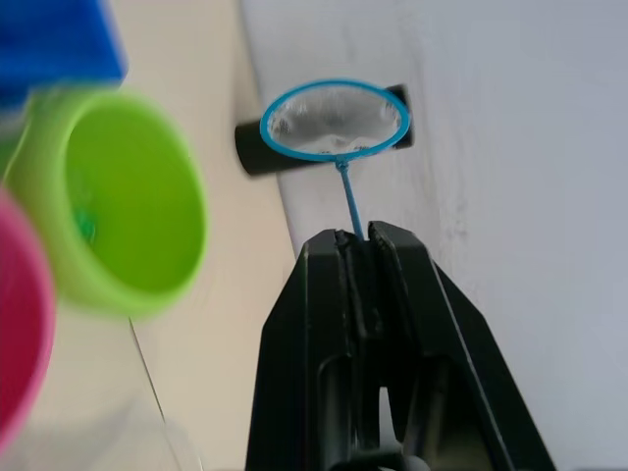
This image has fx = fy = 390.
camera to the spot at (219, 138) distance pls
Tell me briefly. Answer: Maybe 0.426 m.
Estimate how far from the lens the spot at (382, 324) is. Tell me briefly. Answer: Close to 0.064 m.
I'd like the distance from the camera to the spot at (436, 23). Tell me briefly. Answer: Around 0.526 m.
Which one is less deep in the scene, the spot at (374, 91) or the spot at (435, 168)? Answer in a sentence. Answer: The spot at (374, 91) is closer.
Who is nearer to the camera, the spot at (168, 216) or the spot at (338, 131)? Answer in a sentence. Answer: The closer one is the spot at (338, 131).
